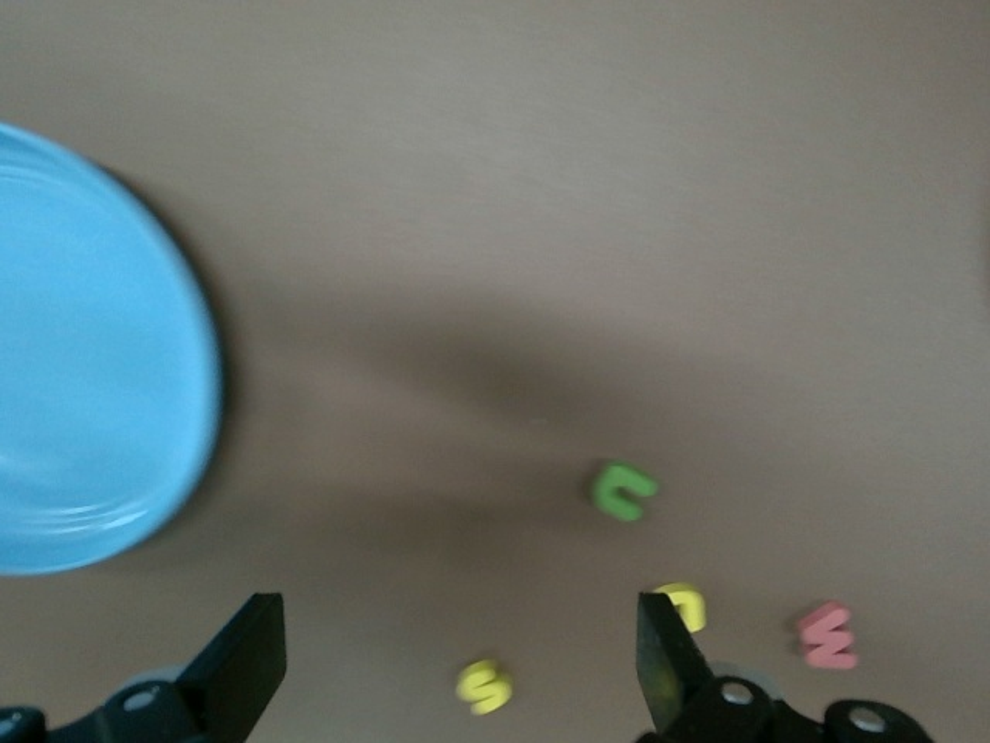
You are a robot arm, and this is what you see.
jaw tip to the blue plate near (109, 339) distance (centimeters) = 21.4
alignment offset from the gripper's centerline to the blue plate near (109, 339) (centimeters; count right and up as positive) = (-16.8, 7.0)
